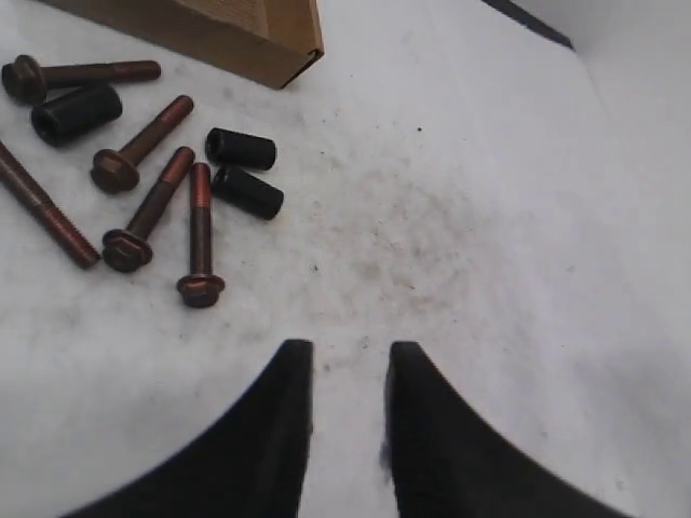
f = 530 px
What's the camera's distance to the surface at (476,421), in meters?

0.085 meters.

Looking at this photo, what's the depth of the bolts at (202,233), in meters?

0.245 meters.

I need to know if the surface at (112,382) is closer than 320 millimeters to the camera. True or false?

True.

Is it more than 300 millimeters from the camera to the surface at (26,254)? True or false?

False.

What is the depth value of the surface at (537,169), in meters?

0.539 meters.

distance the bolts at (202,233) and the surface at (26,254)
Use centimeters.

6.9 centimeters.

